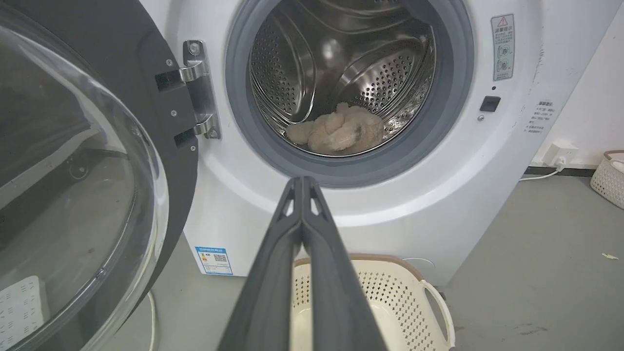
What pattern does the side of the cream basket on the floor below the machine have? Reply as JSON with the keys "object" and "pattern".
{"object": "cream basket", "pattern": "rows of small holes"}
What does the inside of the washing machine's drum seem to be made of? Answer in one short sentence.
The inside of the drum seems to be made of shiny metal.
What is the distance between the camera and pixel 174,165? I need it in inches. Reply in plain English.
Estimated at 12.0 inches.
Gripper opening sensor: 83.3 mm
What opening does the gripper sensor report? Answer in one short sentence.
The gripper sensor reports an opening of 83.3 mm.
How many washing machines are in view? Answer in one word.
One
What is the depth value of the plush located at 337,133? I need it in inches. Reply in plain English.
About 20.5 inches.
